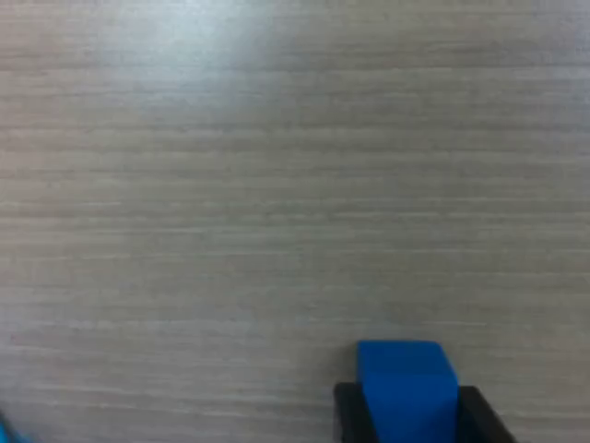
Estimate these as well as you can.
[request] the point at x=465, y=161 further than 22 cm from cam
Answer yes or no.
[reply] no
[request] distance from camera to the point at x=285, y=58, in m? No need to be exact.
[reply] From the lens, the point at x=285, y=58 is about 0.17 m away.
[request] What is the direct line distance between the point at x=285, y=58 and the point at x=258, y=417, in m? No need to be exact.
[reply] From the point at x=285, y=58 to the point at x=258, y=417 it is 0.11 m.
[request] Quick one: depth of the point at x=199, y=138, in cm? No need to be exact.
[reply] The camera is separated from the point at x=199, y=138 by 17 cm.
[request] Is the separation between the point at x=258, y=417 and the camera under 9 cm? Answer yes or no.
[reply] no
